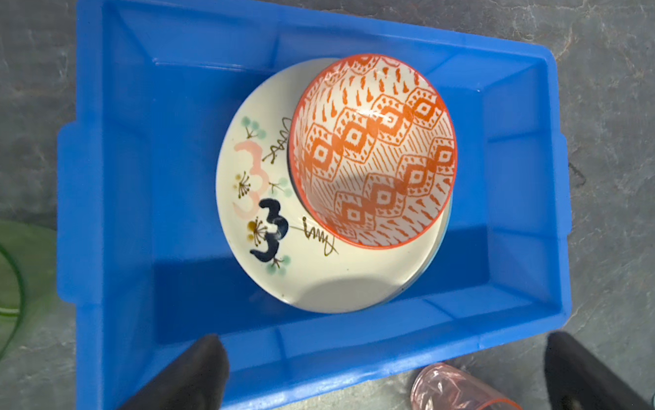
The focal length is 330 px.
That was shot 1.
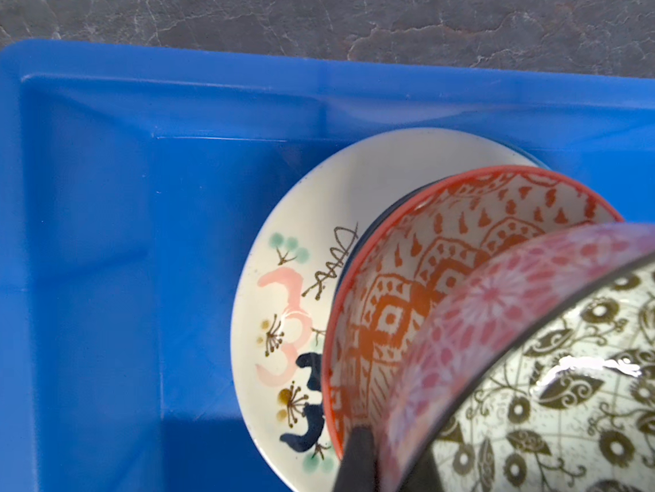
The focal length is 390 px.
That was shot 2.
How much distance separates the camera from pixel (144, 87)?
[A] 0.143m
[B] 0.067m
A
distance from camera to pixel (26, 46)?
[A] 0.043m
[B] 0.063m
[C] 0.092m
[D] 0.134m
D
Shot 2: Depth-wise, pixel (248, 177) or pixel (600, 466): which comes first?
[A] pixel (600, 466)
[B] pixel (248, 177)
A
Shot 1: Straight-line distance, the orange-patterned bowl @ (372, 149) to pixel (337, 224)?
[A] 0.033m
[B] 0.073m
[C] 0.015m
B
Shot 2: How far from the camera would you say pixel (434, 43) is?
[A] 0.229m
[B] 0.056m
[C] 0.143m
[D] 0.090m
A
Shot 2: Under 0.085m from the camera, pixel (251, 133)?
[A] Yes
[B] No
B
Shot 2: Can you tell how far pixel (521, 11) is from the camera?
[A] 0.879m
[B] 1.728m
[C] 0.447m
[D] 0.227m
D
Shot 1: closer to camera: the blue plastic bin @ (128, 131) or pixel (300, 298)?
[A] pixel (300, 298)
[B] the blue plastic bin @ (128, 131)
B
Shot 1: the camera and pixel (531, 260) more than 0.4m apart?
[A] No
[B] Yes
A
